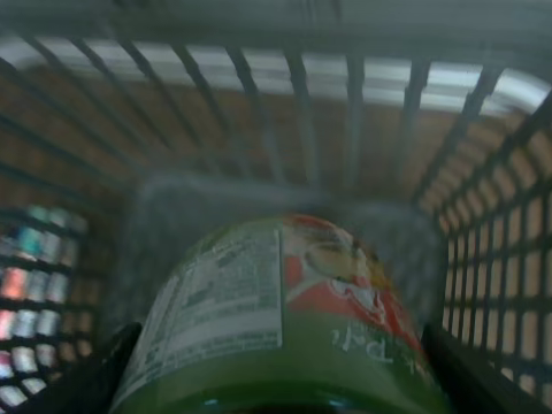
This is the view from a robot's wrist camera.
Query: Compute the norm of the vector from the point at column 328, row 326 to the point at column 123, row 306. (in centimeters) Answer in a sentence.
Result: Between the point at column 328, row 326 and the point at column 123, row 306, the distance is 40.6 cm.
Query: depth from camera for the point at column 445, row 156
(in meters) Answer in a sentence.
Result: The point at column 445, row 156 appears at a camera distance of 0.295 m.
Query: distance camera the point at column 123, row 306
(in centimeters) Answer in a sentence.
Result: The distance from the camera to the point at column 123, row 306 is 41.9 cm.
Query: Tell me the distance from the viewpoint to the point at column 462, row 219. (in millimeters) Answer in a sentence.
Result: Along the camera's viewing axis, the point at column 462, row 219 is 352 mm out.
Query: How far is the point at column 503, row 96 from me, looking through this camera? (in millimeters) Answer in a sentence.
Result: Along the camera's viewing axis, the point at column 503, row 96 is 211 mm out.
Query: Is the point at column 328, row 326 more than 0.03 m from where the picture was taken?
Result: Yes
